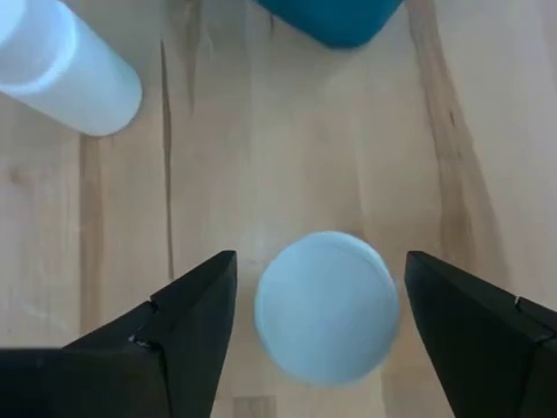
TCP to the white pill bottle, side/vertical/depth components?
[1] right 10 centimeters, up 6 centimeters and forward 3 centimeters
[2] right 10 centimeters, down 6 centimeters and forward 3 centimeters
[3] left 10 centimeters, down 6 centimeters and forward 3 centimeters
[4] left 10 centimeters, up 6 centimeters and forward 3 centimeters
[4]
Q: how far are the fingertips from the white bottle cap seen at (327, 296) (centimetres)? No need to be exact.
2 centimeters
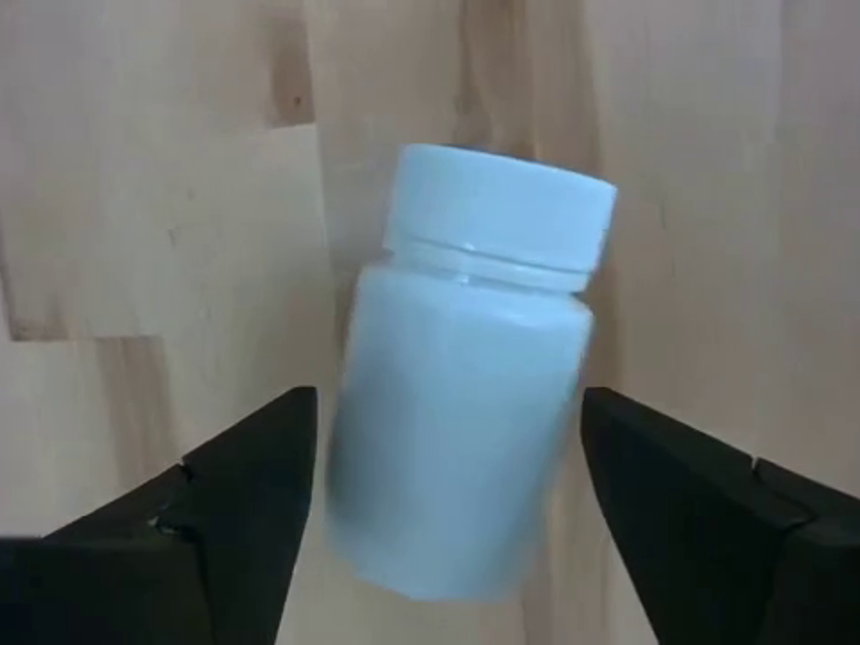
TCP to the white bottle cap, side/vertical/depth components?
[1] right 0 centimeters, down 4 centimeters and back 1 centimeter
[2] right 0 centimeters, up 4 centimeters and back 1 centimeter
[2]
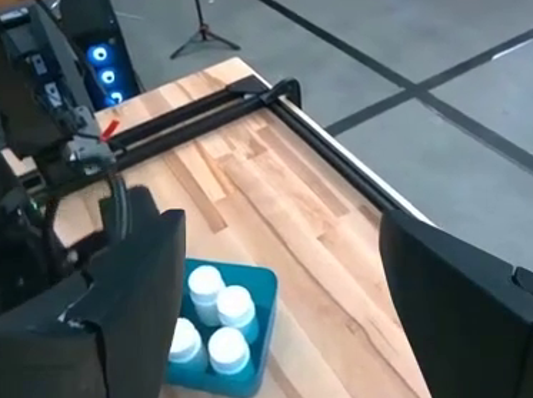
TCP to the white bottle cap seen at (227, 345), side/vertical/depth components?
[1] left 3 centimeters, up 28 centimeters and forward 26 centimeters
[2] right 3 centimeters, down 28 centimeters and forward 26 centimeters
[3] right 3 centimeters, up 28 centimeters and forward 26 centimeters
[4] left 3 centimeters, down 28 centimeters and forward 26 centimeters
[4]
